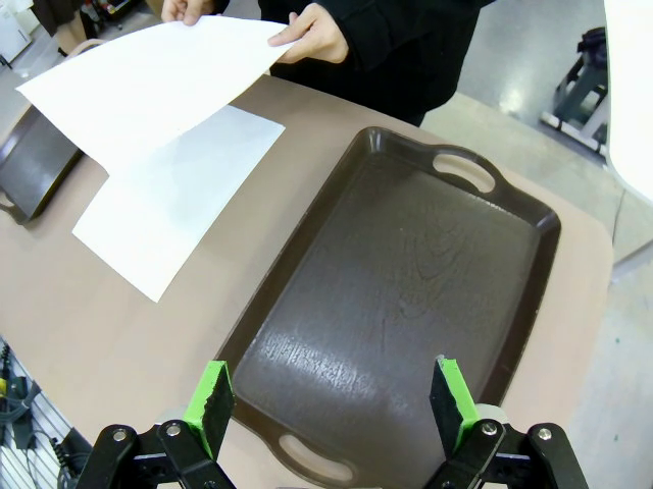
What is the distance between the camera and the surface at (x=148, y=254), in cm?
44.7 centimetres
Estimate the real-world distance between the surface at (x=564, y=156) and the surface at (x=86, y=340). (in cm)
200.6 centimetres
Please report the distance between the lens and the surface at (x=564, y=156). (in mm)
1558 millimetres
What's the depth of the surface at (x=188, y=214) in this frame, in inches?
18.3 inches
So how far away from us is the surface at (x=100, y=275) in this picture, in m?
0.441 metres
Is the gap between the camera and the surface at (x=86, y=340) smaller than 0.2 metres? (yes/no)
No
